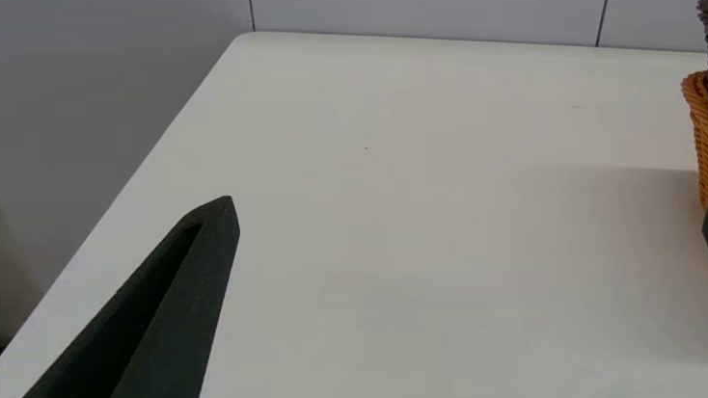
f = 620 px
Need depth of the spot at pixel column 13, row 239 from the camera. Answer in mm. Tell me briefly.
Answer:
The distance between the lens and the spot at pixel column 13, row 239 is 935 mm.
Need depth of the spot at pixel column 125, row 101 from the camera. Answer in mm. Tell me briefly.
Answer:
The distance between the lens and the spot at pixel column 125, row 101 is 787 mm.
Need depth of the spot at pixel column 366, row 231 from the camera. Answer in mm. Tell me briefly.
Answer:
The distance between the lens and the spot at pixel column 366, row 231 is 449 mm.
